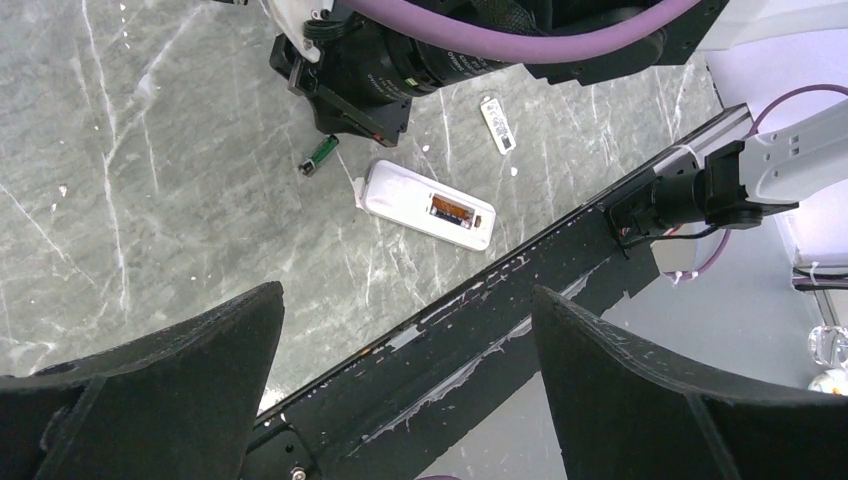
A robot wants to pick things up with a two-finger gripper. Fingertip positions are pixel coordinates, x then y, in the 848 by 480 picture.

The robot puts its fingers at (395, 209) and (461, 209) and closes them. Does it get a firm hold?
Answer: No

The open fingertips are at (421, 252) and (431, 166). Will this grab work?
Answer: Yes

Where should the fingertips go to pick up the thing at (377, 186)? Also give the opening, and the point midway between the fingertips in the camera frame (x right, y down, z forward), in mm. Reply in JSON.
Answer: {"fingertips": [[420, 244], [437, 175]], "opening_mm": 70, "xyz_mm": [6, -32, 410]}

